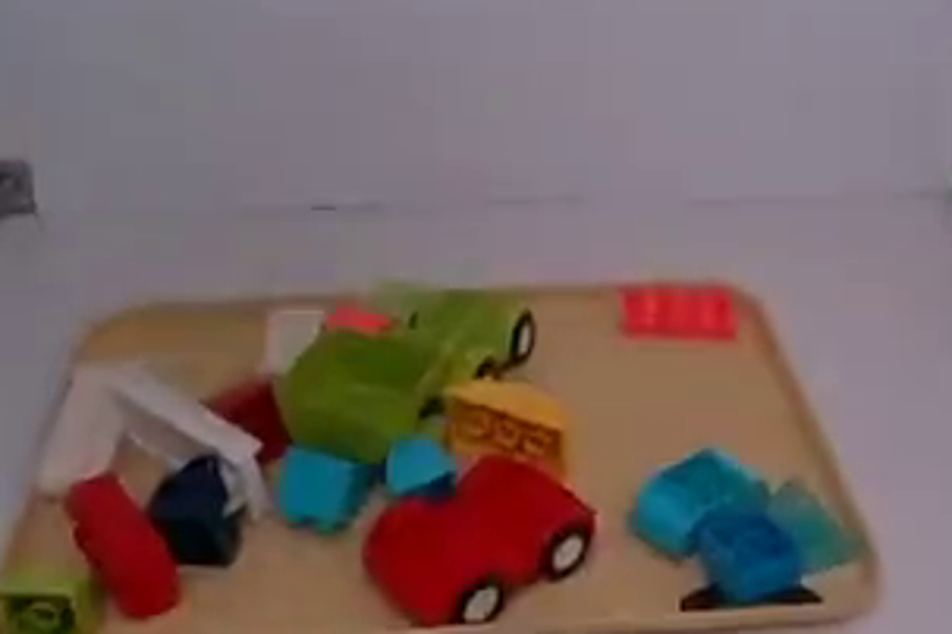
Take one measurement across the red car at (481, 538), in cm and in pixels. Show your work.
Physical span ≈ 9.1 cm
Edge pixels: (387, 593), (567, 489)
Span in pixels = √((567 − 387)² + (593 − 489)²) = 208 px
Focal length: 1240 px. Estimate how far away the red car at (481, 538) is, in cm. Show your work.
Depth = focal length × physical span / span in pixels = 1240 × 9.1 / 208 = 54.2 cm
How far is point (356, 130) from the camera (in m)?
0.800
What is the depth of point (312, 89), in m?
0.783
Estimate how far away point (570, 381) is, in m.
0.659
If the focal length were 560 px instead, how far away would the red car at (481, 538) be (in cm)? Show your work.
Depth = focal length × physical span / span in pixels = 560 × 9.1 / 208 = 24.5 cm
